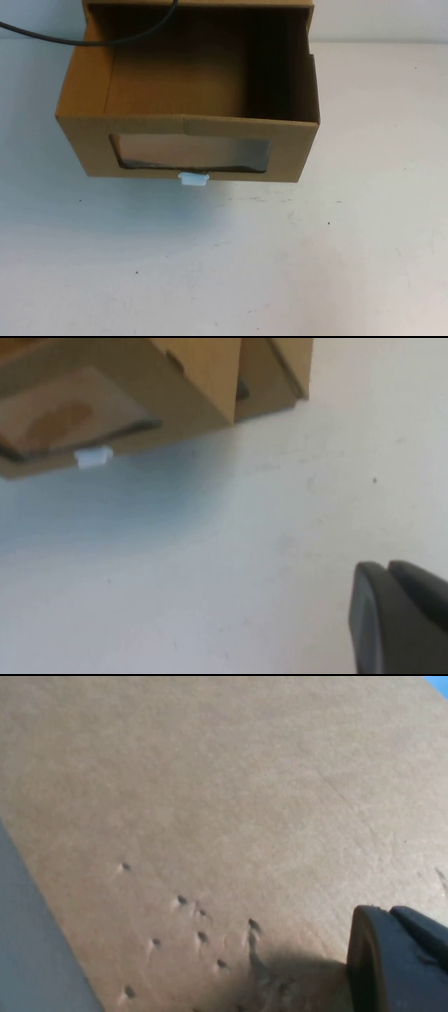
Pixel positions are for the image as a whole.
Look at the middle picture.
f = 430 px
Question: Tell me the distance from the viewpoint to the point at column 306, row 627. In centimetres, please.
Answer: Roughly 33.5 centimetres.

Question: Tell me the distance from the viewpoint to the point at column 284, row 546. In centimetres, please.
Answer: Roughly 38.4 centimetres.

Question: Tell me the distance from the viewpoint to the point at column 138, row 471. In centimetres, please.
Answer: Roughly 55.6 centimetres.

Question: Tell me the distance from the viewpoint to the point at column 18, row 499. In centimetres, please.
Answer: Roughly 67.3 centimetres.

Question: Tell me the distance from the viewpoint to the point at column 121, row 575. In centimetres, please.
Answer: Roughly 46.5 centimetres.

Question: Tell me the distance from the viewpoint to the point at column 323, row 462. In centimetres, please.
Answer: Roughly 41.5 centimetres.

